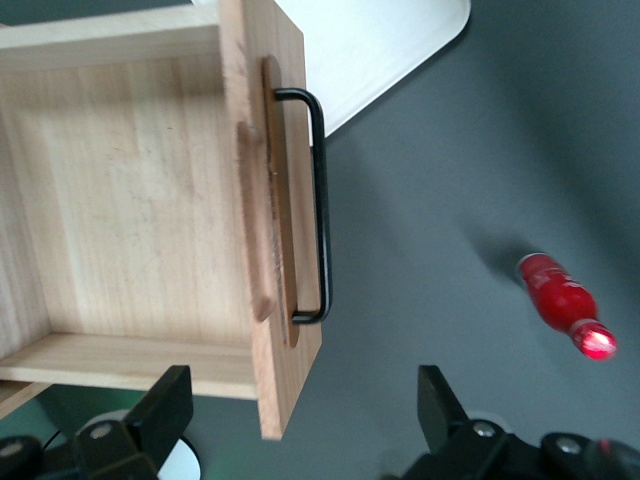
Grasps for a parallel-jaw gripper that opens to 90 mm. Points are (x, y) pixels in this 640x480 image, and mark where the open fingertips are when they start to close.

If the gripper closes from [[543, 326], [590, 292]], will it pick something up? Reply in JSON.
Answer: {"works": false, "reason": "slips"}

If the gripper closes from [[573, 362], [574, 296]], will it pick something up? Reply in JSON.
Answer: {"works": true}

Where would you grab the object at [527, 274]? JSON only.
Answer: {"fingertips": [[555, 340], [606, 309]]}

